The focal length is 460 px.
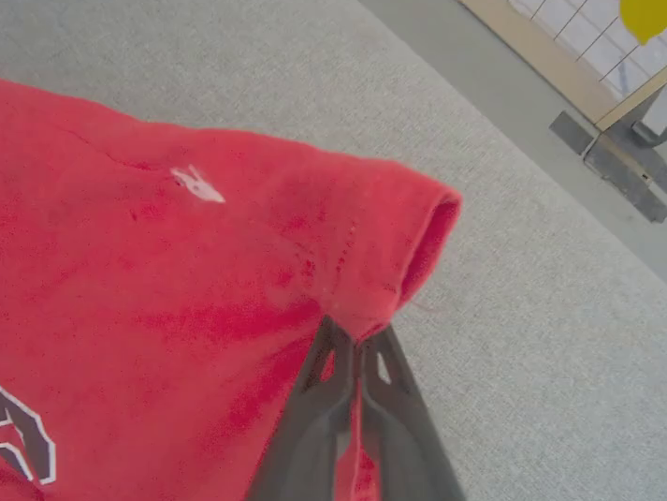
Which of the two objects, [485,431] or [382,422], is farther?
[485,431]

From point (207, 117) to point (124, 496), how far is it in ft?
0.699

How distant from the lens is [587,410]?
286 millimetres

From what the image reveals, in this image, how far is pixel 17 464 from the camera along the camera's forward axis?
20.7 cm

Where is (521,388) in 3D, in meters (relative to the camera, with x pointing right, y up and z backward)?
(0.117, -0.086, -0.281)

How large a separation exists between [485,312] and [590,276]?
9.1 centimetres

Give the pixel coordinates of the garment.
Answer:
[263, 252]

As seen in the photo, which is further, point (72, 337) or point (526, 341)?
point (526, 341)

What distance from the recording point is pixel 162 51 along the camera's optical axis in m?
0.300

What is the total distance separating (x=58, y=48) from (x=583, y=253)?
14.59 inches

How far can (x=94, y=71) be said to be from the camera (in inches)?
11.32

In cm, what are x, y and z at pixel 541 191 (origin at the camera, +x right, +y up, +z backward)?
(15.2, 4.3, -33.9)

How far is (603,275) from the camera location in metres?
0.325

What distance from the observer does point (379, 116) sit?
0.321m

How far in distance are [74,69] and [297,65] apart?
0.138 m

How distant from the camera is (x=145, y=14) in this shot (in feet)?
1.007

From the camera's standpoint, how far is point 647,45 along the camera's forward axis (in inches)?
26.08

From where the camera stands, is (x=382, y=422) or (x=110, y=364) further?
(x=110, y=364)
